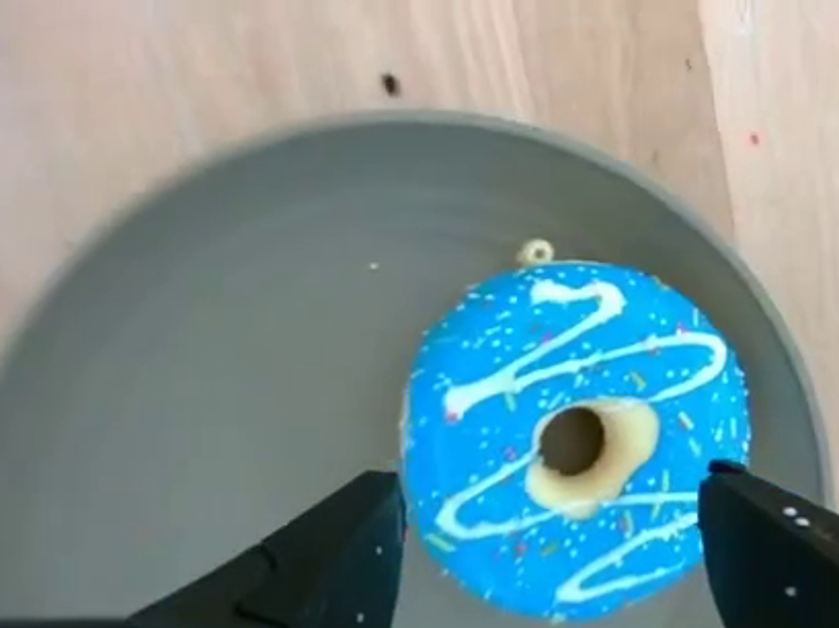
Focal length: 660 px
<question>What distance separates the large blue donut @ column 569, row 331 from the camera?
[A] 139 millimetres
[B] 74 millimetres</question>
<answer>A</answer>
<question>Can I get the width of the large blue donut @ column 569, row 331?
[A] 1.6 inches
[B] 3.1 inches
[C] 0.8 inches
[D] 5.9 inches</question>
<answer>B</answer>
